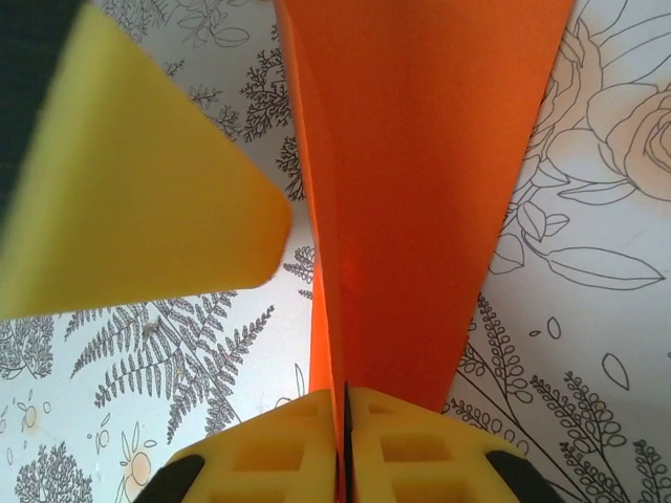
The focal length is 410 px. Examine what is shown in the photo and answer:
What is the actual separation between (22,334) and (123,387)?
8.9 cm

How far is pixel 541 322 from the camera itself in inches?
3.48

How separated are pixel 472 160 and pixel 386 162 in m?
0.022

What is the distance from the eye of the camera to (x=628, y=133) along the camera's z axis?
87 mm

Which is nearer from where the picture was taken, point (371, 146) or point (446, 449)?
point (446, 449)

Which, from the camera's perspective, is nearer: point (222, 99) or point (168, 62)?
point (222, 99)

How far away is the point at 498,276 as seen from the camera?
9.4cm

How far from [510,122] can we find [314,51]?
0.062m

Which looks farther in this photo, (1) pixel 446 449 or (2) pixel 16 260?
(1) pixel 446 449

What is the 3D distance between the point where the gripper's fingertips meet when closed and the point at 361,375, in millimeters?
11

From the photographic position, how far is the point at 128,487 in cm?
14.3

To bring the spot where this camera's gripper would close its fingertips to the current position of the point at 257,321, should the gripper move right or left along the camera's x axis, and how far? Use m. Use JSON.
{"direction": "left", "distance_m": 0.027}

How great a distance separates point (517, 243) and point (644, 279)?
0.025 meters

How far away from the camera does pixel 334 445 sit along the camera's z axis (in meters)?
0.065

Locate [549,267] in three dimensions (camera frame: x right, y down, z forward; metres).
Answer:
(0.046, 0.004, 0.089)

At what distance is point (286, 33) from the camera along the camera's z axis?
0.132 m

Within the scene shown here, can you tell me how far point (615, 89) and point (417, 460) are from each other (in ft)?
0.290

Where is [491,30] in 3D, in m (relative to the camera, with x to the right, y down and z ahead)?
(0.039, -0.056, 0.103)

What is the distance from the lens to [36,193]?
4.3 centimetres

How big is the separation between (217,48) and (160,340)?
11.6 centimetres

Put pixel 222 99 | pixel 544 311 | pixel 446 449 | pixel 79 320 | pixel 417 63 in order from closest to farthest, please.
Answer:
1. pixel 446 449
2. pixel 544 311
3. pixel 417 63
4. pixel 222 99
5. pixel 79 320

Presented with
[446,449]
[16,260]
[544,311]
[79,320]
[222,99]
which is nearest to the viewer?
[16,260]

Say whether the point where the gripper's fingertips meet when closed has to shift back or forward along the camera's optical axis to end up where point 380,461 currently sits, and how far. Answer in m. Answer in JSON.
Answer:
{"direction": "back", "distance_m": 0.032}

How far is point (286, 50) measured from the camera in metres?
0.135

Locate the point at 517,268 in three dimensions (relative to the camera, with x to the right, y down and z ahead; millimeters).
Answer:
(41, 4, 93)

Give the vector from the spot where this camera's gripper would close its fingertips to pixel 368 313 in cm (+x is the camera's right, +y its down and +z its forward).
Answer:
(0.6, -2.0, 1.1)

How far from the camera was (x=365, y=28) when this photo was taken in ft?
0.387
